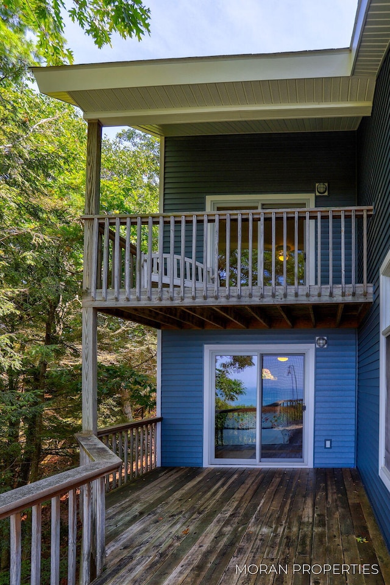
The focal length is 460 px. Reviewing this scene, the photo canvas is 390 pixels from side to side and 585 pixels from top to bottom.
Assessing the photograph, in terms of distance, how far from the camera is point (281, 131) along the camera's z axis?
718 centimetres

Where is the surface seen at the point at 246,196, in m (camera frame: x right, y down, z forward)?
(0.81, -1.51, 7.21)

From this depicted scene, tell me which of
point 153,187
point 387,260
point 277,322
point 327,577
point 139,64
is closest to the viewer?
point 327,577

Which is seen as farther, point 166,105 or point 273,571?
point 166,105

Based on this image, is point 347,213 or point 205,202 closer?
point 347,213

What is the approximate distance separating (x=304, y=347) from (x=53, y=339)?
5.42 meters

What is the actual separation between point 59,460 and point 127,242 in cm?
712

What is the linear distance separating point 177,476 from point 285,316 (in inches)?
105

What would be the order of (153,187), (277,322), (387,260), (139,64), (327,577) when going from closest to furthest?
(327,577) < (387,260) < (139,64) < (277,322) < (153,187)

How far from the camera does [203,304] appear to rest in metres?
5.01

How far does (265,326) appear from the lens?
6762mm

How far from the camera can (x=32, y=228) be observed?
29.8ft

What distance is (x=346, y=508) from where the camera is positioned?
4.80 m

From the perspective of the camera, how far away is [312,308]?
5539mm

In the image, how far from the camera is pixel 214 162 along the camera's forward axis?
7.37 meters

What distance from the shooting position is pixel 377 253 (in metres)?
4.63

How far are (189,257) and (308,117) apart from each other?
2.79m

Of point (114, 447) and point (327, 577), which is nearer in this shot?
point (327, 577)

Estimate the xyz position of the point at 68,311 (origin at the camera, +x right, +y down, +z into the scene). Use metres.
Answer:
(-2.78, 0.42, 10.10)

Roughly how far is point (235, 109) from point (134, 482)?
188 inches

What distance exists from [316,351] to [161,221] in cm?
326

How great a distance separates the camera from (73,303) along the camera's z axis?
10180mm

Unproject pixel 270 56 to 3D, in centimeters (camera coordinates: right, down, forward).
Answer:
(78, -242, 470)
